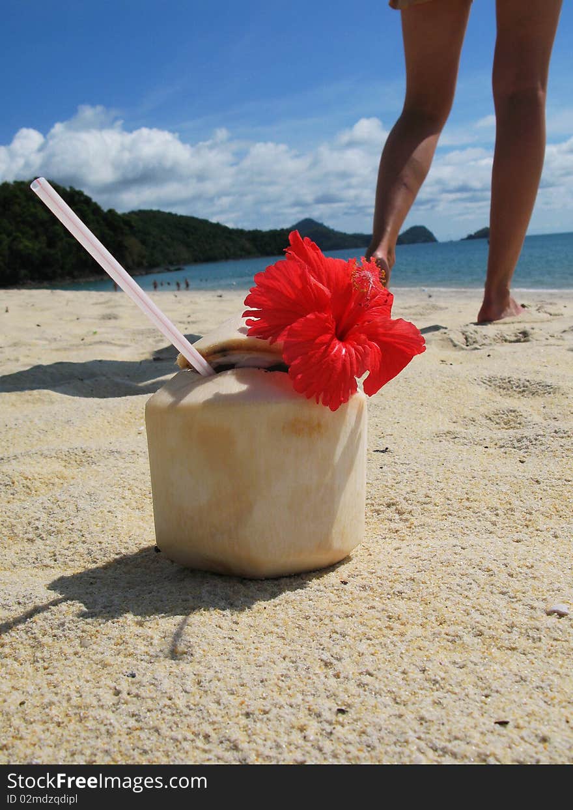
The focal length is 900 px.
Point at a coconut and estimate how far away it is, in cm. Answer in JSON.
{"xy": [252, 464], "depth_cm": 47.5}
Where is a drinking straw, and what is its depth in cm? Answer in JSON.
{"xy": [117, 273], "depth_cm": 47.4}
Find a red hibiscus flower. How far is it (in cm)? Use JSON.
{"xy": [330, 323], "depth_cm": 47.6}
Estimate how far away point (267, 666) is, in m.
0.42
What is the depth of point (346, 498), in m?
0.51
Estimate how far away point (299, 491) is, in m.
0.48
